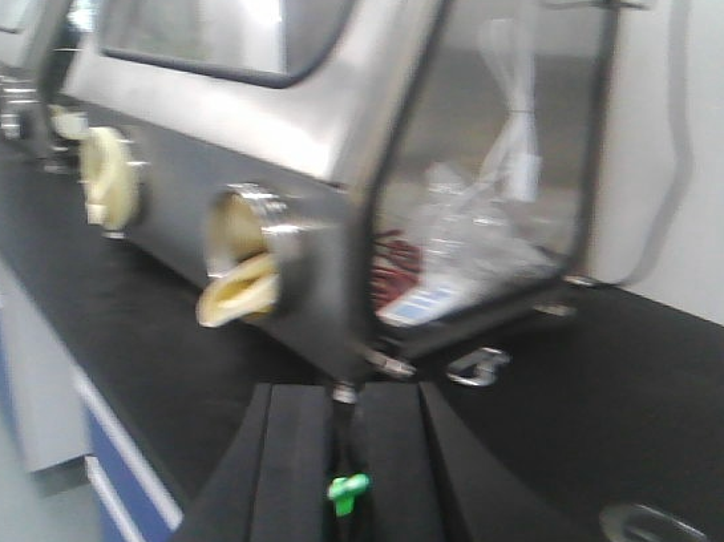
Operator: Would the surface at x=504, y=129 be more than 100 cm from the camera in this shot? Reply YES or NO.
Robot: NO
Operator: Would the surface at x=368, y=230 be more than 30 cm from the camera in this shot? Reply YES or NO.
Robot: YES
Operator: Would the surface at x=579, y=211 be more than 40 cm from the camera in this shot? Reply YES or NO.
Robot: YES
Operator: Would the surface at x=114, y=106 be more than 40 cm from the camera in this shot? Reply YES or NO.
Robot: YES
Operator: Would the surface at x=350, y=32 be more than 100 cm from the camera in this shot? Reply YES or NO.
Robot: NO
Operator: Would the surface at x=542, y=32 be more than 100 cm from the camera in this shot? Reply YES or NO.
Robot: NO
